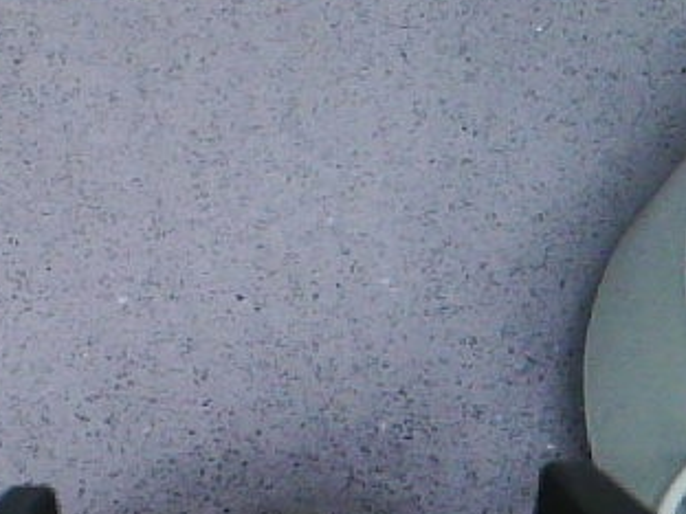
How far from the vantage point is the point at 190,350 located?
1.422ft

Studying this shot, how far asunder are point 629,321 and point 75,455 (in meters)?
0.212

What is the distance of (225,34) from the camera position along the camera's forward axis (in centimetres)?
49.6

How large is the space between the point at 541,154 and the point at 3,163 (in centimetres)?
23.4

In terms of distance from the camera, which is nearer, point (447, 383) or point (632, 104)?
point (447, 383)

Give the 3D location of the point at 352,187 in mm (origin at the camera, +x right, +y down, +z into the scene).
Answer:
(4, -30, 467)

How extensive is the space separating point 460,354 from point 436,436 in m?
0.035

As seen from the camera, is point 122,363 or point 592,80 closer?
point 122,363

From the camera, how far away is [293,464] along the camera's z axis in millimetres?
417

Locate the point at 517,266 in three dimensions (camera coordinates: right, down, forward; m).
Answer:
(0.073, 0.004, 0.455)

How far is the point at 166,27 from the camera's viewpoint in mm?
496

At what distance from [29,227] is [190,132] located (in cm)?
8.0

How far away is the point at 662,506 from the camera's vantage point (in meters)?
0.301

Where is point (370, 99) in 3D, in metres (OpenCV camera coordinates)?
(0.012, -0.070, 0.485)

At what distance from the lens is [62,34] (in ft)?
1.614

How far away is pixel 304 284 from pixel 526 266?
0.304ft

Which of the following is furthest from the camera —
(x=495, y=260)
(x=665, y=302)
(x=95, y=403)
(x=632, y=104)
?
(x=632, y=104)

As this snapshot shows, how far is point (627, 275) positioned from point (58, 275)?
226 mm

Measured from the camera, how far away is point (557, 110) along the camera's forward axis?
0.486 meters

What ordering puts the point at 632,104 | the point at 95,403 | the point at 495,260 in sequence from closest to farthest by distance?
the point at 95,403 → the point at 495,260 → the point at 632,104

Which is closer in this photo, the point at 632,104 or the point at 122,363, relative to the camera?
the point at 122,363

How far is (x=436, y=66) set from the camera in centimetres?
49.3

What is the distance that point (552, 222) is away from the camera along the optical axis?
0.463 metres
